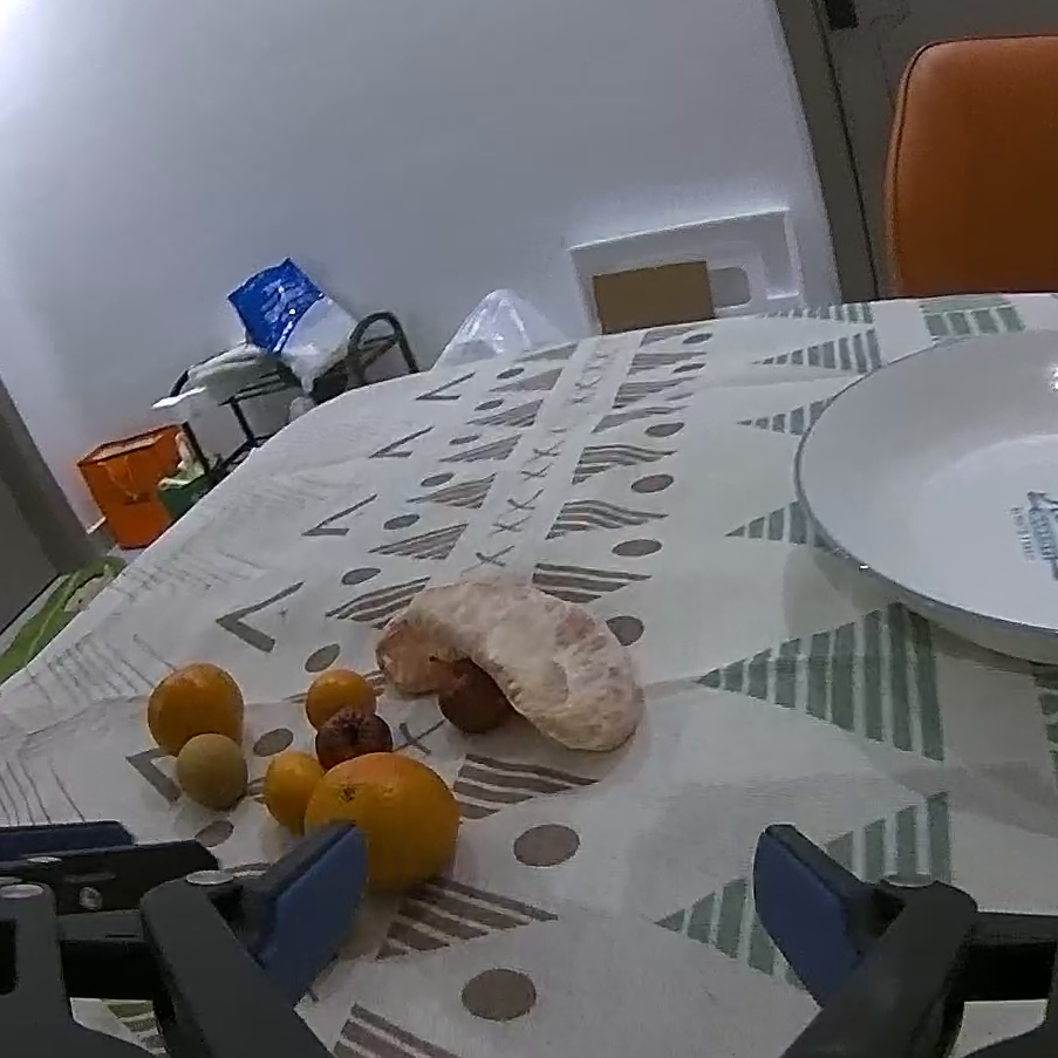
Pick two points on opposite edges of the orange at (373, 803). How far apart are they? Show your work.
True size: about 4.2 cm
Endpoints: (333, 767), (445, 869)
Size in pixels = sqrt((445 - 333)^2 + (869 - 767)^2) = 151 px
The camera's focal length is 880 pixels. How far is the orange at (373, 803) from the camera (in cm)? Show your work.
Depth = focal length * true size / size in pixels = 880 * 4.2 / 151 = 24.5 cm
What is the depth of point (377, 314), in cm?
189.0
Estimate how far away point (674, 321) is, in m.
1.686
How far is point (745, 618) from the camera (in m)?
0.285
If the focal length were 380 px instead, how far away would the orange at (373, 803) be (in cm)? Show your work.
Depth = focal length * true size / size in pixels = 380 * 4.2 / 151 = 10.6 cm
